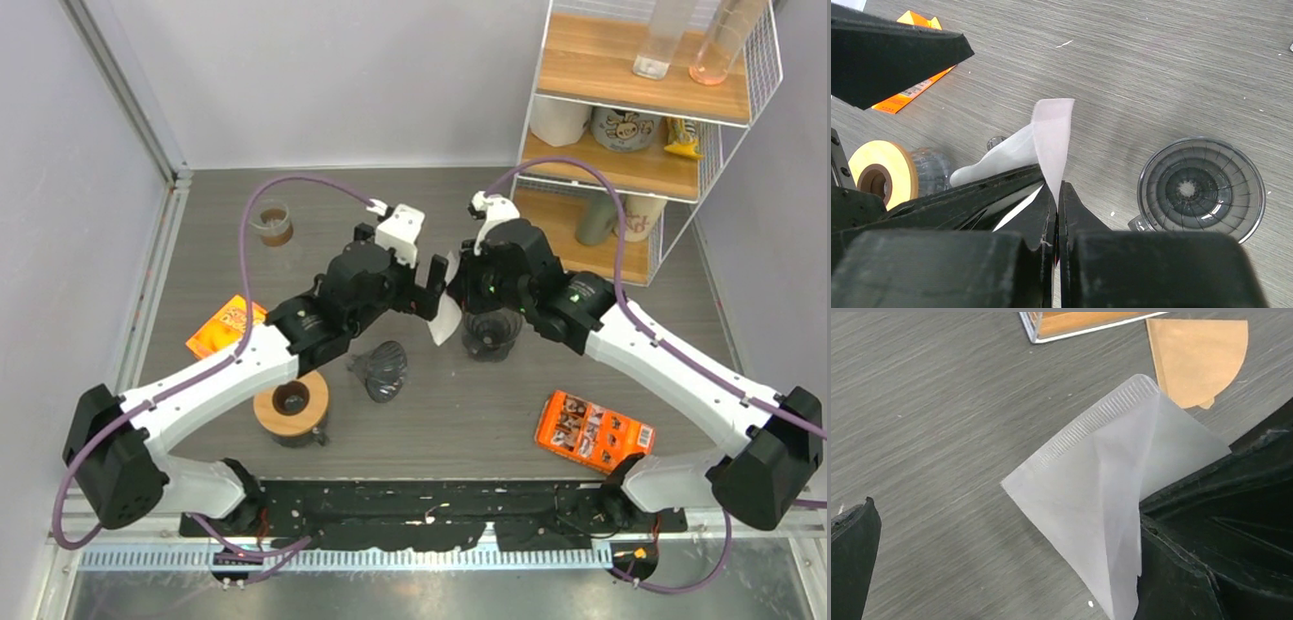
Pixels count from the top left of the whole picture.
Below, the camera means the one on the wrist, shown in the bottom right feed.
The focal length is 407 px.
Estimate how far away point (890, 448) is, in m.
0.40
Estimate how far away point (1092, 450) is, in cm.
14.2
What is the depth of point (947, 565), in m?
0.36
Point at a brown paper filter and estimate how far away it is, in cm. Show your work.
Location: (1197, 356)
Endpoints: (1155, 363), (1242, 365)
Size in pixels = sqrt((1242 - 1155)**2 + (365 - 363)**2) = 87 px
Actual size ~ 10.0 cm
Depth = focal length * actual size / size in pixels = 407 * 10.0 / 87 = 46.8 cm
